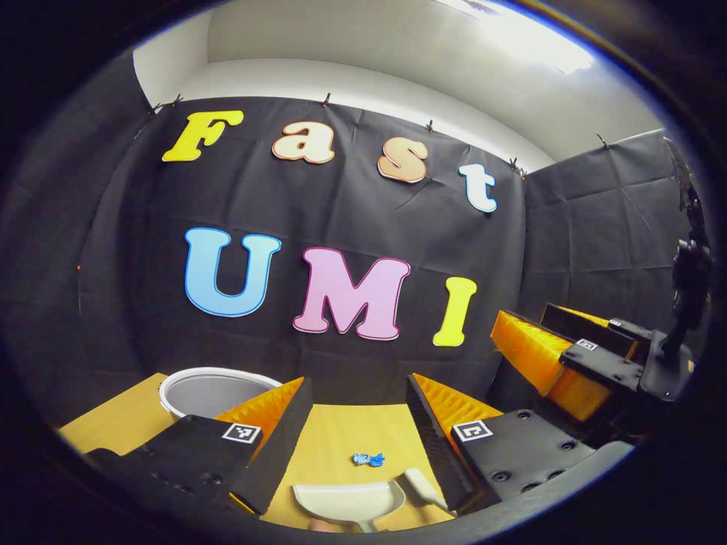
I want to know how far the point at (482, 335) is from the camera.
It's 95 cm away.
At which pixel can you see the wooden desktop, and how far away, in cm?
(340, 443), 50 cm
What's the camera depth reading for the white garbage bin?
I'd say 32 cm.
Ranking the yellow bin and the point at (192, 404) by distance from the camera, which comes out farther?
I can't tell, because I don't see any yellow bin.
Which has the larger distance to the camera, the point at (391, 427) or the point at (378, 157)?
The point at (378, 157) is further.
